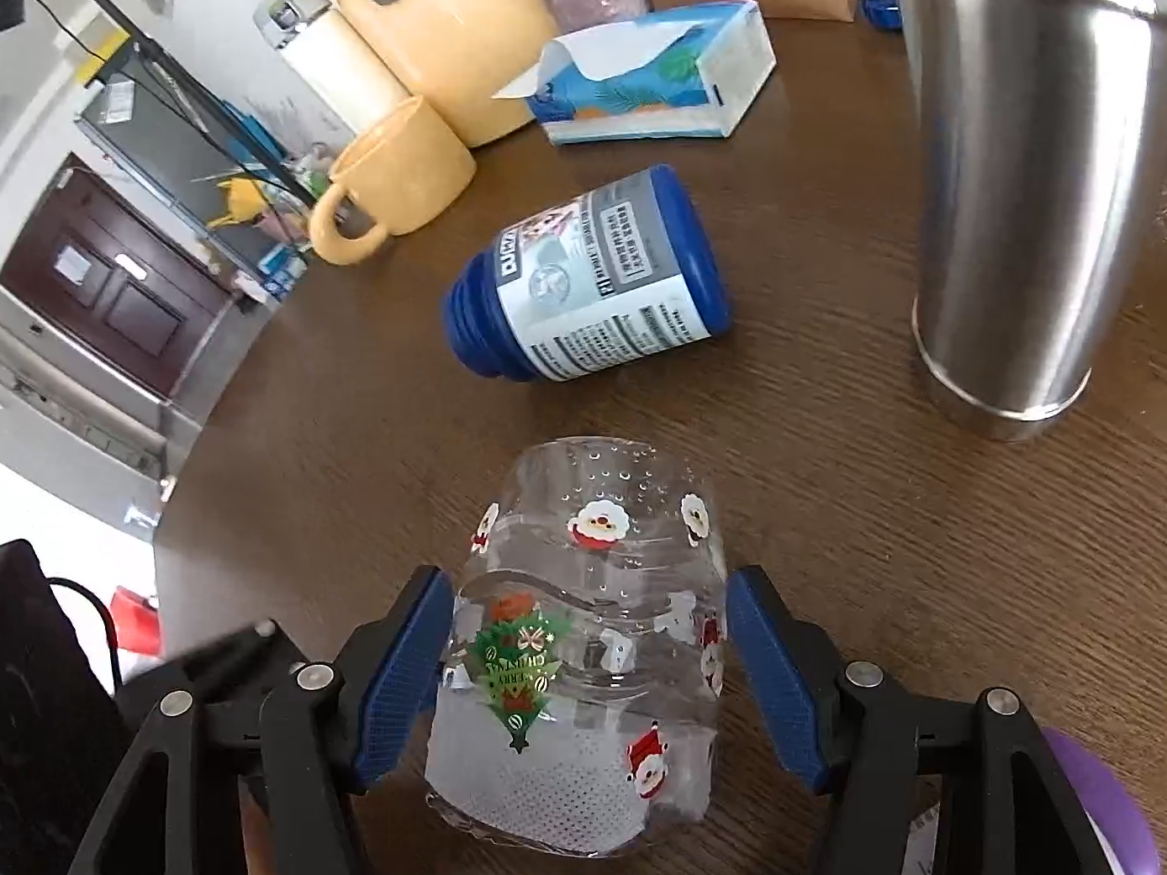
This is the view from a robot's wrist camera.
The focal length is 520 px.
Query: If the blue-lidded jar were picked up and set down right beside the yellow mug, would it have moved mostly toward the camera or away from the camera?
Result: away from the camera
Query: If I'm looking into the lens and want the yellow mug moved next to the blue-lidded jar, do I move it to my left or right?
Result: left
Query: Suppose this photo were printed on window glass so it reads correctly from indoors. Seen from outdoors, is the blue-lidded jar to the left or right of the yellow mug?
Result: left
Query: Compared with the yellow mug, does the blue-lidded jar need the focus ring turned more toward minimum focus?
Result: yes
